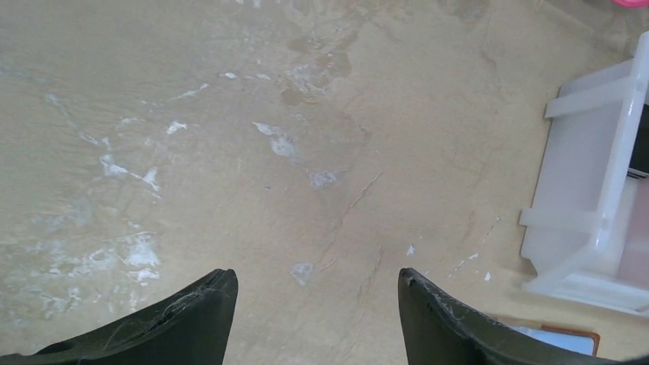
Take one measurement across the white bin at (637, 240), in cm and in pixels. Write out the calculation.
Actual size ≈ 17.9 cm
Opposite edges: (610, 67), (610, 307)
Size in the image = 307 - 67 = 240 px
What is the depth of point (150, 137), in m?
0.251
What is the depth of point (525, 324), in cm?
31.4
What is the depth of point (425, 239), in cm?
29.3
